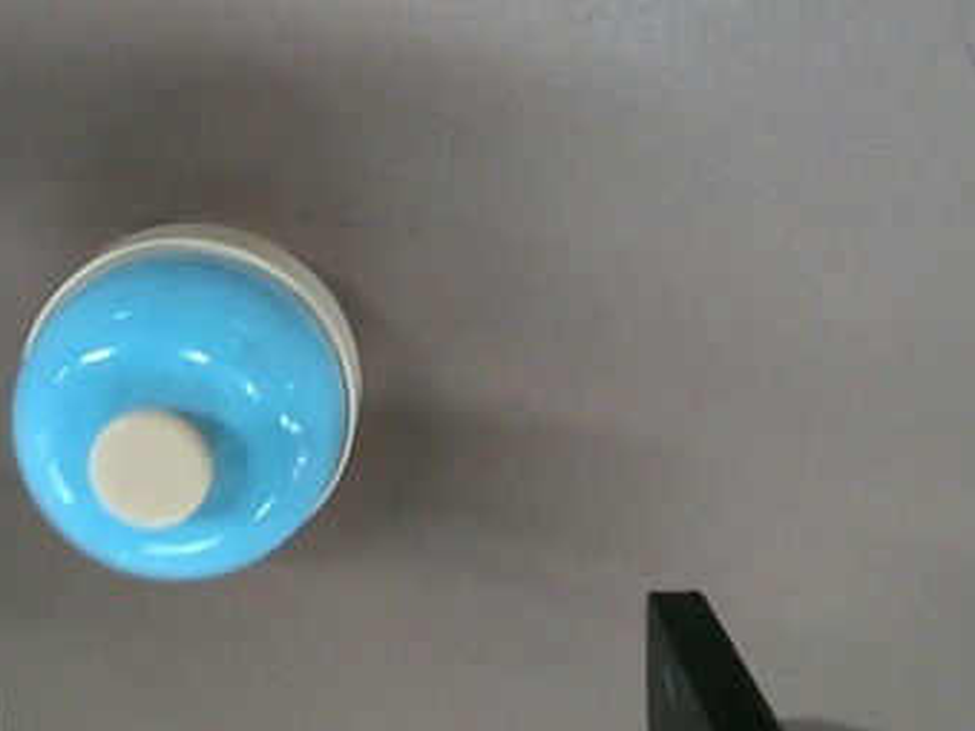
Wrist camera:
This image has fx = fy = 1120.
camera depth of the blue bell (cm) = 18.0
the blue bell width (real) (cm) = 5.9
